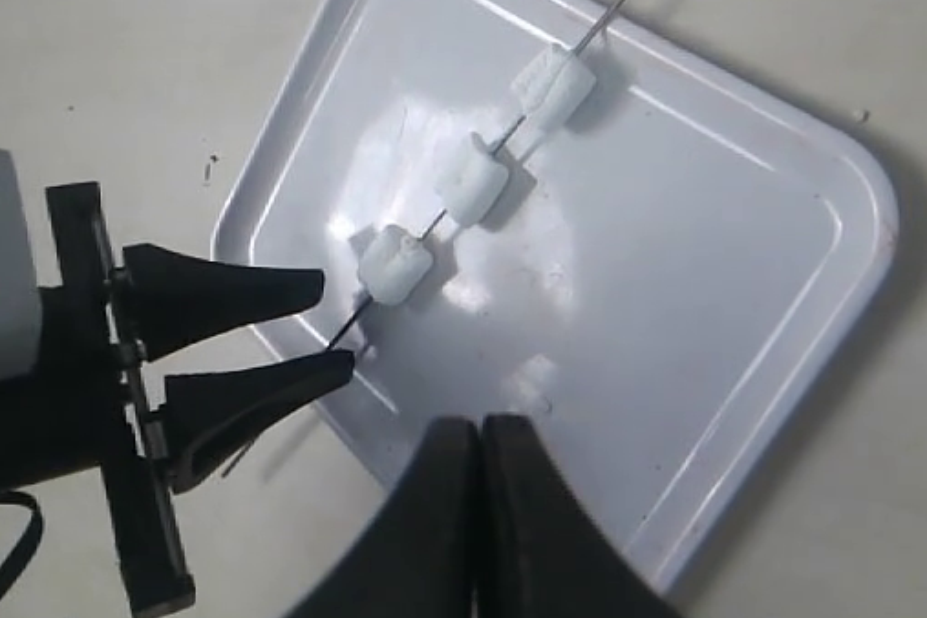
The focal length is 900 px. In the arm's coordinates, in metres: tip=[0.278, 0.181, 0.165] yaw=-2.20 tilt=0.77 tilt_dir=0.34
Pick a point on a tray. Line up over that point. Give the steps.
Tray: pixel (681, 251)
Where the gripper would land: (862, 382)
Error right in the image ≈ -0.054 m
Error up in the image ≈ 0.039 m
Image right, in the arm's axes = (cos(yaw), sin(yaw)) = (cos(-2.20), sin(-2.20)) = (-0.589, -0.808)
Image up, in the arm's axes = (-sin(yaw), cos(yaw)) = (0.808, -0.589)
Move = error right × image right + error up × image up = -0.054 × (-0.589, -0.808) + 0.039 × (0.808, -0.589) = (0.063, 0.021) m
Goal = tip + move = (0.278, 0.181) + (0.063, 0.021) = (0.341, 0.202) m
Distance to move = √(0.063² + 0.021²) = 0.066 m
Lined up before moving (within 0.02 m)? 0.066 ≥ 0.02, so no
